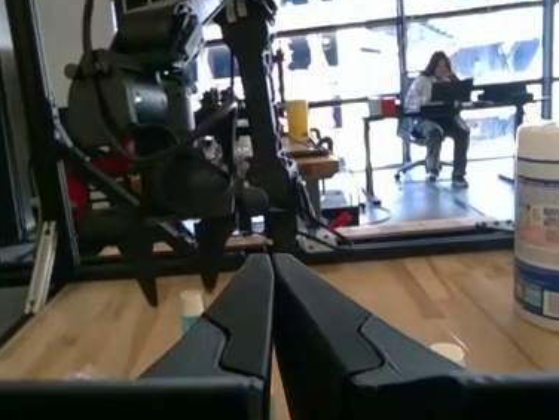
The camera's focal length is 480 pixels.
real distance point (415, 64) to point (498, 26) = 76 cm
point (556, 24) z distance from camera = 434 cm
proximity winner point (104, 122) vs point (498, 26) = Point (104, 122)
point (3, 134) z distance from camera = 337 cm
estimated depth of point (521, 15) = 441 cm
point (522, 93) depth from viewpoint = 429 cm
